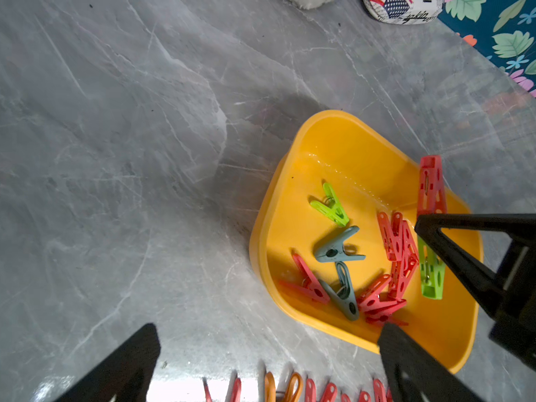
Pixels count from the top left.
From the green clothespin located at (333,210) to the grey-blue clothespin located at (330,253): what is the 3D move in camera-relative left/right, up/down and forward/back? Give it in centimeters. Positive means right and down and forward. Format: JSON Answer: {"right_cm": -0.4, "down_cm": 4.1, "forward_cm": -0.5}
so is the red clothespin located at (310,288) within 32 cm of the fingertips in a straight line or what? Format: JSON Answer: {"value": true}
